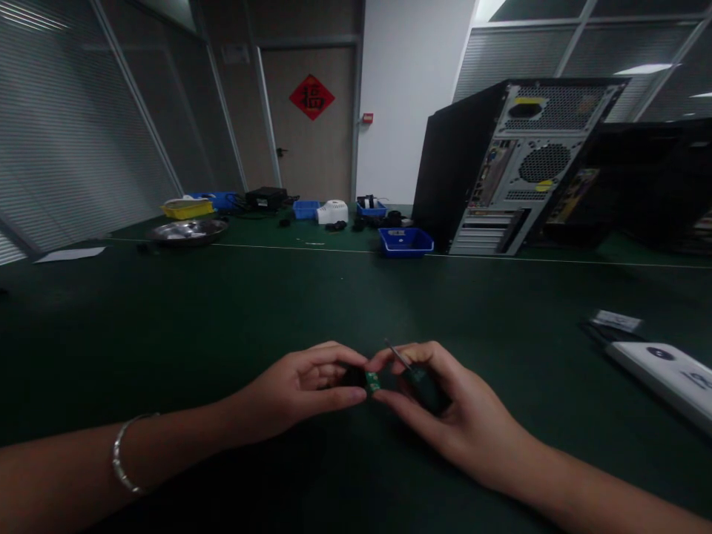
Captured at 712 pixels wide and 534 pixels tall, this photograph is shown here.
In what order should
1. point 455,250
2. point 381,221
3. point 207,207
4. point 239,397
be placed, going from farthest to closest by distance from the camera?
point 207,207, point 381,221, point 455,250, point 239,397

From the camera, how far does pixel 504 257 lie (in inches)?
23.38

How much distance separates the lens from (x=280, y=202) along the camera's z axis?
0.967 metres

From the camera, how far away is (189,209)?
2.765ft

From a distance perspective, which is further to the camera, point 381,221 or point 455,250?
point 381,221

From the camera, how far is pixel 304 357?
0.216 metres

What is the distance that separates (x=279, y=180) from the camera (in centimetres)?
311.9

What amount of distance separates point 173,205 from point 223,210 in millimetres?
168

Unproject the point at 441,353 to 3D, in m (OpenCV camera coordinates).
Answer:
(0.067, 0.089, 0.190)

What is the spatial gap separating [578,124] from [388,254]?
1.483 ft

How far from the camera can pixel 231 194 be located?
0.987 meters

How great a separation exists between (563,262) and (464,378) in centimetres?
59.8

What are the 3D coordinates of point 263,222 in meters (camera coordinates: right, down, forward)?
(-0.339, -0.219, 0.817)

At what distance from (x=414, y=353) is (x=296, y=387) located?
0.359ft

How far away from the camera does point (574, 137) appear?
409 millimetres

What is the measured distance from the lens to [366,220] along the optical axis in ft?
2.544

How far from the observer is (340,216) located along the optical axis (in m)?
0.793

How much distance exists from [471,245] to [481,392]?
492 mm

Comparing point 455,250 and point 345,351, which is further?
point 455,250

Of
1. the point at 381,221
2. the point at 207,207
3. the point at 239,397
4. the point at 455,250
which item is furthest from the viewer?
the point at 207,207

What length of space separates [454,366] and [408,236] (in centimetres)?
49.0

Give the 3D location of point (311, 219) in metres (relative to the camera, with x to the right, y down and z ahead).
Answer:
(-0.167, -0.239, 0.842)
